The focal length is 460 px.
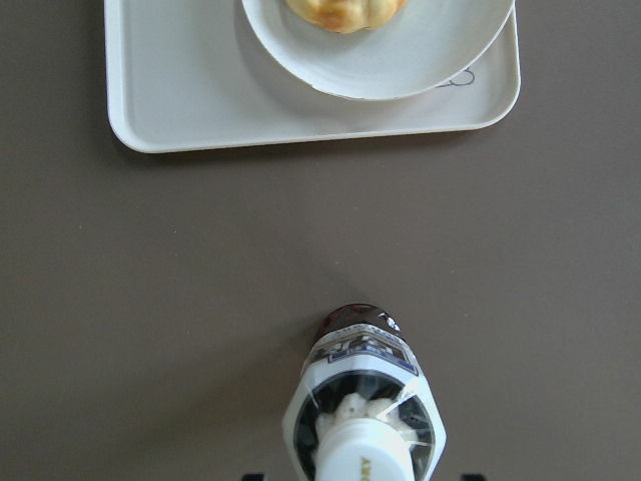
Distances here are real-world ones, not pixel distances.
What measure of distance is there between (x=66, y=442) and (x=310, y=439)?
0.938ft

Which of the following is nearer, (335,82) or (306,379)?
(306,379)

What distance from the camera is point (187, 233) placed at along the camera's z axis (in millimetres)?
359

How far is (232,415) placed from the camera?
35.2 centimetres

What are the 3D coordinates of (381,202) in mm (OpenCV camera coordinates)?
(45, -27, 348)

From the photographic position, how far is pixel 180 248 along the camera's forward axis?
35.9 centimetres

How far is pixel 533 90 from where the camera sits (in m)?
0.342

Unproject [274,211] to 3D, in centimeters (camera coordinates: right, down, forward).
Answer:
(-3.6, -2.1, 35.4)

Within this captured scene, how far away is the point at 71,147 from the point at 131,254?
0.098 metres

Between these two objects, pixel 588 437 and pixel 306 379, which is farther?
pixel 588 437

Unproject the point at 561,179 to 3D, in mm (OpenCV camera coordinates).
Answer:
(175, -43, 339)

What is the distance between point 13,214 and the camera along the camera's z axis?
0.370 meters

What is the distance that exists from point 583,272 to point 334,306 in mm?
183

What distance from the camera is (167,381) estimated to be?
35.7 cm

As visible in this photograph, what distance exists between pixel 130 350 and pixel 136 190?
4.89 inches

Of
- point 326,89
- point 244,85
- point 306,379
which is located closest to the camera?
point 306,379

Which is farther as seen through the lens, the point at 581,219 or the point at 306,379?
the point at 581,219

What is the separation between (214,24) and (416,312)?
0.885 ft

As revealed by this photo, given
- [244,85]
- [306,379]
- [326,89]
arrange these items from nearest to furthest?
1. [306,379]
2. [326,89]
3. [244,85]

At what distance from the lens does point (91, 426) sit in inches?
14.18

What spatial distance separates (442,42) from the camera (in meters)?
0.341

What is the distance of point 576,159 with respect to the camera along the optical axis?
338mm

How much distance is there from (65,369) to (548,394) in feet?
1.202
